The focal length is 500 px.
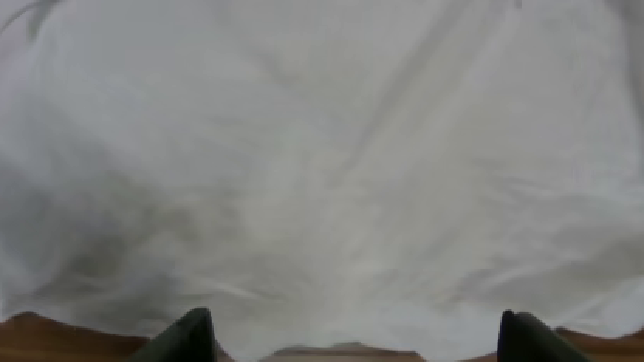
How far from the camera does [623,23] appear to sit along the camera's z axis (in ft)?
0.687

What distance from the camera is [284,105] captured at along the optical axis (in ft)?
0.970

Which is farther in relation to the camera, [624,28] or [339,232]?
[339,232]

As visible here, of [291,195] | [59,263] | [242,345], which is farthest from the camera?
[59,263]

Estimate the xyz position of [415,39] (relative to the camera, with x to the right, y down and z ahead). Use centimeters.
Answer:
(4.8, -7.3, 25.2)

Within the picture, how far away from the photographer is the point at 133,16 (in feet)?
1.076

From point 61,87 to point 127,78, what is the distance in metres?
0.064

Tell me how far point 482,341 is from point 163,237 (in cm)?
22.2

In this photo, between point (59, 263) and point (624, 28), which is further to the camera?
point (59, 263)

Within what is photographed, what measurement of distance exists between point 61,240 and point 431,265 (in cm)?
29.4

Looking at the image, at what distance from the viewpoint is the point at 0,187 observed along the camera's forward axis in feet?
1.405

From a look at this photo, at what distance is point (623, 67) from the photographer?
21.3 centimetres

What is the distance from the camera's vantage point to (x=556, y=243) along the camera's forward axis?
0.246m

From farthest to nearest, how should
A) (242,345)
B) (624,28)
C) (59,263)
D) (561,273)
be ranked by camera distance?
(59,263), (242,345), (561,273), (624,28)

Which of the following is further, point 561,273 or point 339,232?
point 339,232

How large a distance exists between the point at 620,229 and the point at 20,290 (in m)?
0.456

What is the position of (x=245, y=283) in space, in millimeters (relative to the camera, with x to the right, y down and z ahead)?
(-49, 67, 340)

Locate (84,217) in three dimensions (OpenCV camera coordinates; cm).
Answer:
(-17.6, 2.6, 39.2)

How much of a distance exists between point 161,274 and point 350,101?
0.194m

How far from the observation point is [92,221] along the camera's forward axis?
1.281ft

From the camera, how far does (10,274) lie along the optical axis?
1.479 feet

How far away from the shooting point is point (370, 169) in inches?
11.05

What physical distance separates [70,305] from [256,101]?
250mm
